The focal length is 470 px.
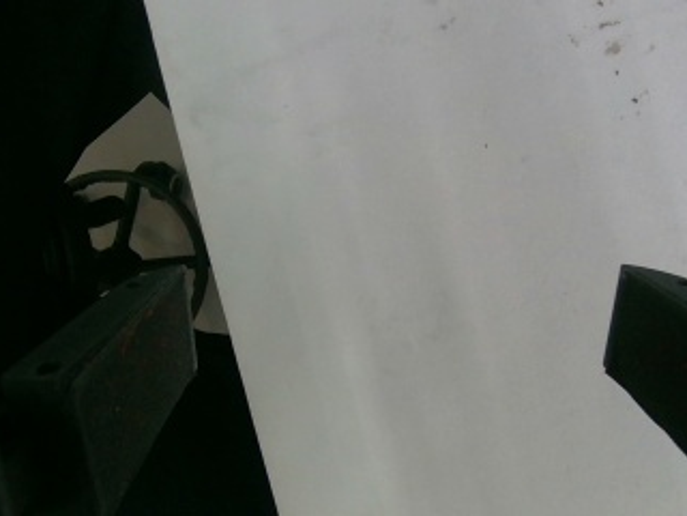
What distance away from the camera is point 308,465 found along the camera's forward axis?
20.1cm

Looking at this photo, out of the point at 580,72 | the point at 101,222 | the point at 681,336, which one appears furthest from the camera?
the point at 101,222

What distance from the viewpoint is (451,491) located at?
0.195 m

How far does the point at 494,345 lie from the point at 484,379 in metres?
0.015

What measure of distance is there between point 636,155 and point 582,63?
44 millimetres

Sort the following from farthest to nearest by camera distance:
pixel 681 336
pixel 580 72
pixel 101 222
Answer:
pixel 101 222 → pixel 580 72 → pixel 681 336

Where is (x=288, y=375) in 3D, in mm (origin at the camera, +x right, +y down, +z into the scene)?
(-23, 50, 201)

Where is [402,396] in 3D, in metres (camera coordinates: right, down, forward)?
(0.025, 0.058, 0.196)

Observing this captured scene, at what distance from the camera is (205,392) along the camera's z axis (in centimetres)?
31.3

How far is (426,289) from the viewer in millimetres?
195

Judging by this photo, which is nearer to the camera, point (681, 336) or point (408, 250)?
point (681, 336)

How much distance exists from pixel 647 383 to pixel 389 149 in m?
0.134

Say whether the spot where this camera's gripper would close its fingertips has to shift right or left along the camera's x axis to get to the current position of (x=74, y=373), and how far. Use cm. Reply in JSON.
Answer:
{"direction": "left", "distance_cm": 4.6}

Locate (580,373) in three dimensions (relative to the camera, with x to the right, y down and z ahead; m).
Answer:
(0.098, 0.048, 0.189)

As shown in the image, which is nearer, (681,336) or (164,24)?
(681,336)

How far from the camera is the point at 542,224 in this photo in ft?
0.621

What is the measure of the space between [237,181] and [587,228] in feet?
0.483

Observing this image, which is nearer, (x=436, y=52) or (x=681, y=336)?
(x=681, y=336)

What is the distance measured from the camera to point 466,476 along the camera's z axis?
19.5 centimetres

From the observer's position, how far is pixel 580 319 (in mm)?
189

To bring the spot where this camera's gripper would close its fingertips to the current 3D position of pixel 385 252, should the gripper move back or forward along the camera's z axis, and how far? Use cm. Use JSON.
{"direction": "forward", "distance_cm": 8.4}

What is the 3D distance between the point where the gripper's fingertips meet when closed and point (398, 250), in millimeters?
84

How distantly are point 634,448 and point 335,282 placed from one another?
5.56 inches

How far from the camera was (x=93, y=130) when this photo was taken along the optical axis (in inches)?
15.84

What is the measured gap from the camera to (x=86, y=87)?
0.366 meters

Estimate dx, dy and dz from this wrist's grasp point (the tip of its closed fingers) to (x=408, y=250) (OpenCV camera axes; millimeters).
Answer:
(15, -10, 83)

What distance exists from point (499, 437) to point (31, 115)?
370 mm
